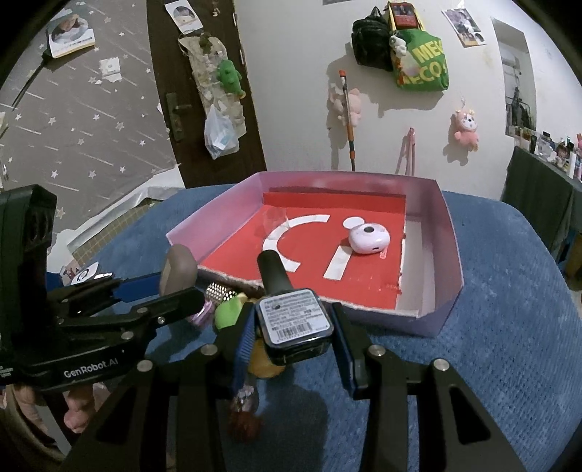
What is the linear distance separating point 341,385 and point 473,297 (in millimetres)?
171

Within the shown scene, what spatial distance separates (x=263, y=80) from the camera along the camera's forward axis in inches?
47.25

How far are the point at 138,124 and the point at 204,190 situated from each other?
0.47 meters

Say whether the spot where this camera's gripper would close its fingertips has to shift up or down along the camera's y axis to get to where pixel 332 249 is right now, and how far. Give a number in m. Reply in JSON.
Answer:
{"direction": "up", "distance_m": 0.040}

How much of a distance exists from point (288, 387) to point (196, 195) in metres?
0.58

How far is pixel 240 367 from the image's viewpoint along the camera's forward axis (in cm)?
7.8

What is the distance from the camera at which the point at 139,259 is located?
362 millimetres

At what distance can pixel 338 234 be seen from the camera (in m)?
0.32

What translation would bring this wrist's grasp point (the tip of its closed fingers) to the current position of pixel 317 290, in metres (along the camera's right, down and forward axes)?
(0.026, 0.004, 0.103)

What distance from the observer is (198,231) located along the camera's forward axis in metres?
0.30

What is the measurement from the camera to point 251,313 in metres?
0.11

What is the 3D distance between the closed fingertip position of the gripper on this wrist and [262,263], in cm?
4.0

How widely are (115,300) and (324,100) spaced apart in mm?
1489

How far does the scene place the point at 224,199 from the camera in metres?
0.34

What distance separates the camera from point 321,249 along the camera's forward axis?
293mm

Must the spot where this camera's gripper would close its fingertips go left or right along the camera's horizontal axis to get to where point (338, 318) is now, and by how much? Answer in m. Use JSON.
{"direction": "right", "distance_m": 0.022}

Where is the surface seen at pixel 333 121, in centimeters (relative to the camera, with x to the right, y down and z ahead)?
(26.8, -84.7, 125.2)

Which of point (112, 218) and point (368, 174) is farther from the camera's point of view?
point (112, 218)

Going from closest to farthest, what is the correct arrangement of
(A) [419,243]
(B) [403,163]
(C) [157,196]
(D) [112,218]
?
(A) [419,243]
(D) [112,218]
(C) [157,196]
(B) [403,163]

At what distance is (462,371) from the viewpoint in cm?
12.7

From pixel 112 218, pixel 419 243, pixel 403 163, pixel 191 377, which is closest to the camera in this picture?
pixel 191 377

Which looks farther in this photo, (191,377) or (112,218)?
(112,218)

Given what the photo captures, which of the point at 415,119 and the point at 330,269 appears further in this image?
the point at 415,119

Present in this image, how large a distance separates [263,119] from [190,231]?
1.46m

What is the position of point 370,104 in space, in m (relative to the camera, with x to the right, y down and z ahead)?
(0.481, -0.901, 1.082)

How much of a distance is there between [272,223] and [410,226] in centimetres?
22.1

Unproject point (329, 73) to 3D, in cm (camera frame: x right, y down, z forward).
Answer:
(23.1, -110.8, 103.9)
